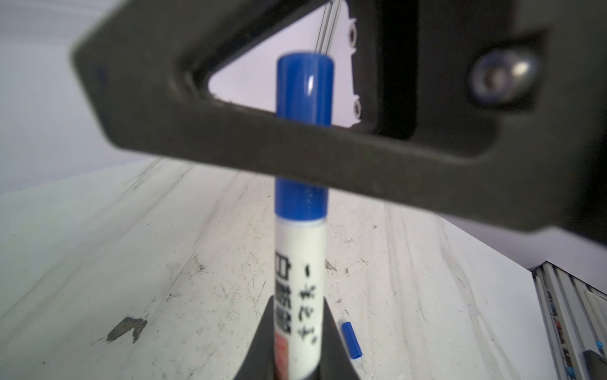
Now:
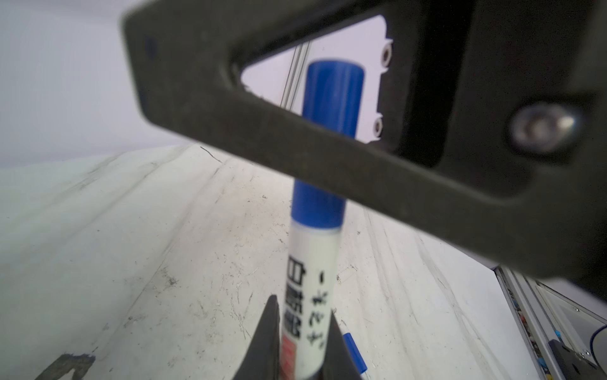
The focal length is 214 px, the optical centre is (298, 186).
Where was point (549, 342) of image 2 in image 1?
[584, 352]
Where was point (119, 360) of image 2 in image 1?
[163, 325]
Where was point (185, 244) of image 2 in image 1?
[212, 236]
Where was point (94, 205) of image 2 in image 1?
[144, 203]
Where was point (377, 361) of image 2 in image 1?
[375, 349]
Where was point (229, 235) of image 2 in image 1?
[249, 228]
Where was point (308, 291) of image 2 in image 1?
moved
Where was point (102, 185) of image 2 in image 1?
[149, 185]
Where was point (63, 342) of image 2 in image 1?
[126, 308]
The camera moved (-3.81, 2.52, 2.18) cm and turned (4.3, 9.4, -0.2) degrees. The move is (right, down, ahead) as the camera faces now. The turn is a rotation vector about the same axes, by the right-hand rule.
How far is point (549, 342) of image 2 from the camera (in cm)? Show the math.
Match in image 1: (584, 352)
Lens distortion: small, but non-square pixels can throw off triangulation
Depth by eye ≈ 36.4 cm
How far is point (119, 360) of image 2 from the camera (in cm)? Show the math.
Match in image 1: (163, 325)
Lens distortion: small, but non-square pixels can throw off triangulation
Depth by eye ≈ 17.2 cm
